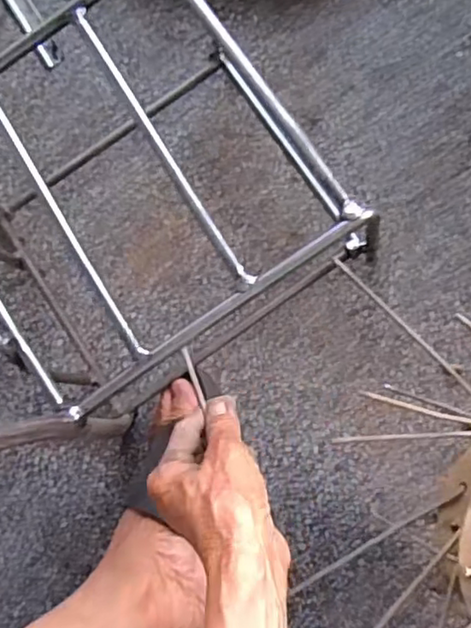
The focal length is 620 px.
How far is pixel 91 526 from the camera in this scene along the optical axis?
0.601m

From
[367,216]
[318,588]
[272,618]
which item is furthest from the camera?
[318,588]

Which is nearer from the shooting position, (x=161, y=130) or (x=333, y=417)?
(x=333, y=417)

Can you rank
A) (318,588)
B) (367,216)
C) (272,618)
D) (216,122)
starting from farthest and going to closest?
(216,122)
(318,588)
(367,216)
(272,618)

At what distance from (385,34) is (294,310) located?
0.292 meters

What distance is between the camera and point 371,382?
0.578 m

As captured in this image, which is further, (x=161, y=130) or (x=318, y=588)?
(x=161, y=130)

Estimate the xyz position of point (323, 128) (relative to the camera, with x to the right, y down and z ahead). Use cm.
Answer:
(8.8, -18.4, 61.3)

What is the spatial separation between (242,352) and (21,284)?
240 mm

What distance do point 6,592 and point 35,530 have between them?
6.5 cm

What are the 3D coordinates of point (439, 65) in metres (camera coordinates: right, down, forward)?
(0.201, -0.244, 0.605)

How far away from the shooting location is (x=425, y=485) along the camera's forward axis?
558 mm

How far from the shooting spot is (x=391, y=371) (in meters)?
0.576

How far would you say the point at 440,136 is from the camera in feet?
1.955

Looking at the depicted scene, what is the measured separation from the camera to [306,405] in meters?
0.584

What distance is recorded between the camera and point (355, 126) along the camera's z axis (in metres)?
0.610

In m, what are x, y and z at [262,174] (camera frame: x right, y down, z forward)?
(0.028, -0.140, 0.622)

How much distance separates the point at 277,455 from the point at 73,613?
8.97 inches

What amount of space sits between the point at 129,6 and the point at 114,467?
18.87 inches

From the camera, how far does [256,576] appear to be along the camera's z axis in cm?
31.3

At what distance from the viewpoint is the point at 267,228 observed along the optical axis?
0.611m

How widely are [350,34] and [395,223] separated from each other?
7.93 inches

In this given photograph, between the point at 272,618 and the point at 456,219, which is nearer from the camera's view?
the point at 272,618
